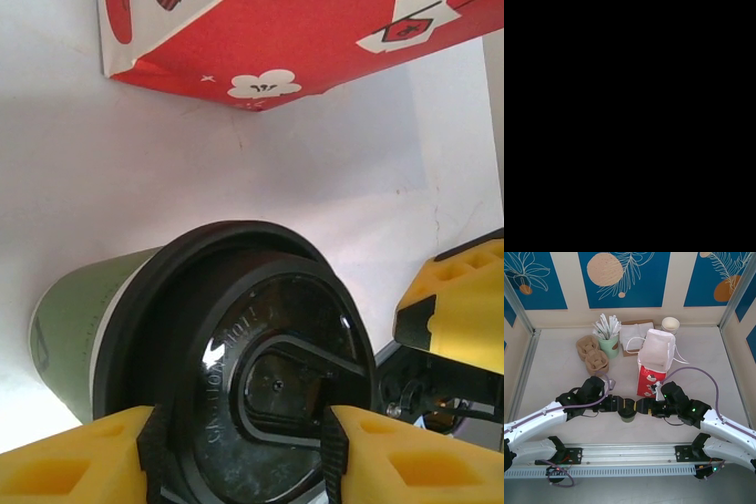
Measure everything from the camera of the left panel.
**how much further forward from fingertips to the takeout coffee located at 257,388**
1.7 centimeters.

